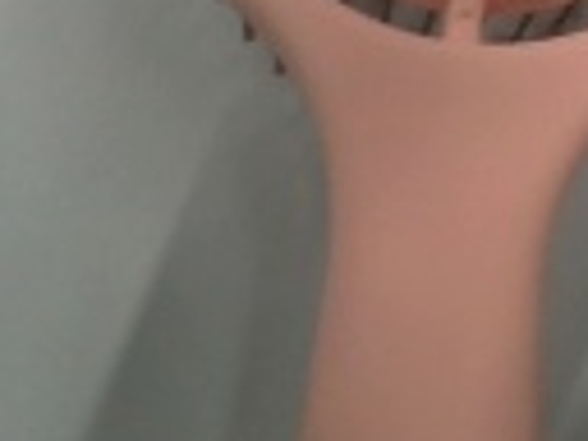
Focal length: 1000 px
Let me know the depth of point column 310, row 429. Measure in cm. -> 9
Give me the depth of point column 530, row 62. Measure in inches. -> 3
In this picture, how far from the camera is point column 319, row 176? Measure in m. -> 0.12
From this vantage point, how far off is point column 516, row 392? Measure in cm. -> 8
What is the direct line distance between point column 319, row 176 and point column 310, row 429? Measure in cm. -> 4
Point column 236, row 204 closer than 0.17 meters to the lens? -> Yes
